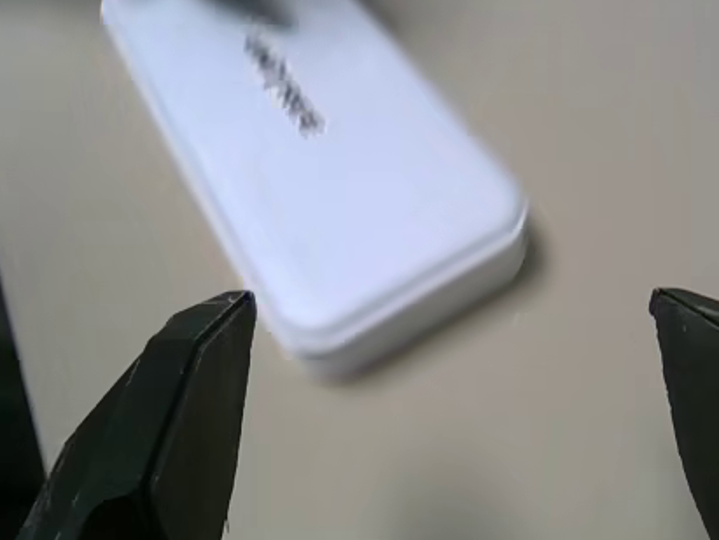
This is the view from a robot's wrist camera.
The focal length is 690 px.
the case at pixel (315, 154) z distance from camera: 22.9 cm
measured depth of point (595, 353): 19.9 cm
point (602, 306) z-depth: 20.7 cm
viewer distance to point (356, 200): 21.7 cm
